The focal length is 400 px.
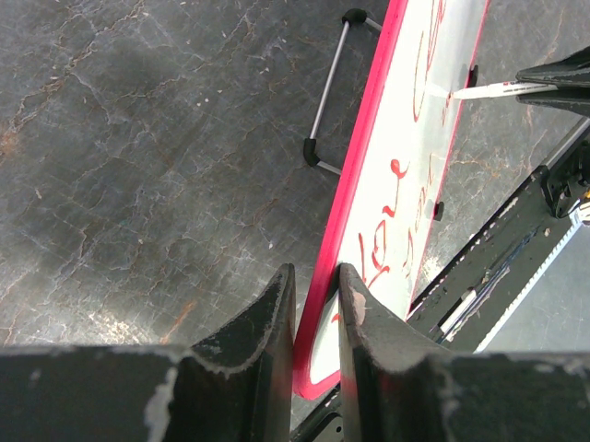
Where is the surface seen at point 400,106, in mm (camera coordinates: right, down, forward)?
(47, -50, 173)

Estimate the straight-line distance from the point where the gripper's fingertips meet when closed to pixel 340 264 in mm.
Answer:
14

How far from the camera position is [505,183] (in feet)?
1.636

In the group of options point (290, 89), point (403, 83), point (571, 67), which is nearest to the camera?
point (403, 83)

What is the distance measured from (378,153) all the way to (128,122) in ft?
0.707

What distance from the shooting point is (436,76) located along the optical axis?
0.788ft

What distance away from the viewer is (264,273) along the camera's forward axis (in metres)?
0.355

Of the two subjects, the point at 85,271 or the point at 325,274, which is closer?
the point at 325,274

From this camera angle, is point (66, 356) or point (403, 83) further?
point (403, 83)

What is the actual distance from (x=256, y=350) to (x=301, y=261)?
0.297m

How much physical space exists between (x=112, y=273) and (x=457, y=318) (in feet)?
1.249

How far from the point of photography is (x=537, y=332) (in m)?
0.551

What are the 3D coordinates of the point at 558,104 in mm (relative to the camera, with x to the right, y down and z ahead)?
(187, -83, 270)

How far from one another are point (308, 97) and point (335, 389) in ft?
0.940

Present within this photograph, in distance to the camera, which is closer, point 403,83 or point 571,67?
point 403,83

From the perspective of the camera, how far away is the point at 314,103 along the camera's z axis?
0.365 metres

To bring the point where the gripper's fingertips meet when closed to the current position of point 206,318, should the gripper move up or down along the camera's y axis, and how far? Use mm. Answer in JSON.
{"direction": "down", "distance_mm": 61}

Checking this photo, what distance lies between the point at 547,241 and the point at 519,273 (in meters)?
0.073

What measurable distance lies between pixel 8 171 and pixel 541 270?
61.4 centimetres

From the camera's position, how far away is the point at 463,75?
35.8 centimetres

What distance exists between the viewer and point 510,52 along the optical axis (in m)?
0.486

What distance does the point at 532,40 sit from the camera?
0.505 m

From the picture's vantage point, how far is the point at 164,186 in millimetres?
313

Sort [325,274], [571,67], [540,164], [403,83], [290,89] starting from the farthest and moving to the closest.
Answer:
[540,164], [290,89], [571,67], [403,83], [325,274]

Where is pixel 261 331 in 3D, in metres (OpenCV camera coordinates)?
(-0.007, 0.024, 0.086)

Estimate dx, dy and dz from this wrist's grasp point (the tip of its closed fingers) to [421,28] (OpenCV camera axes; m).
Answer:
(0.049, -0.107, 0.027)

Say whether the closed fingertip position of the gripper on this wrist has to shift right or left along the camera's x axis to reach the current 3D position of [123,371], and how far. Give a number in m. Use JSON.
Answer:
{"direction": "left", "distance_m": 0.023}
